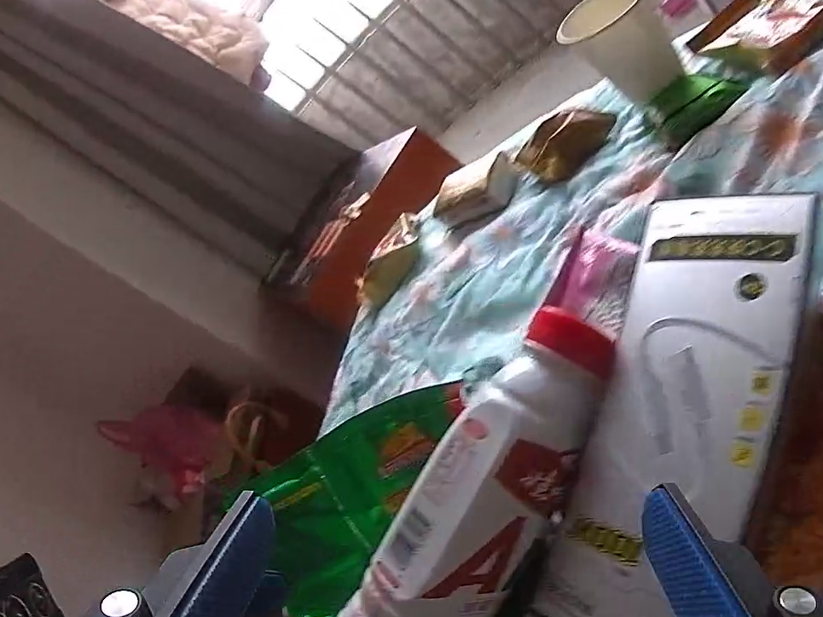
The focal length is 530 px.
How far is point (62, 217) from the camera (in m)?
1.020
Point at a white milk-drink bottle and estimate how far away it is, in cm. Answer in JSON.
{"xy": [438, 578], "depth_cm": 20.2}
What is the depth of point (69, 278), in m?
1.059
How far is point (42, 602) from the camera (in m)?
0.169
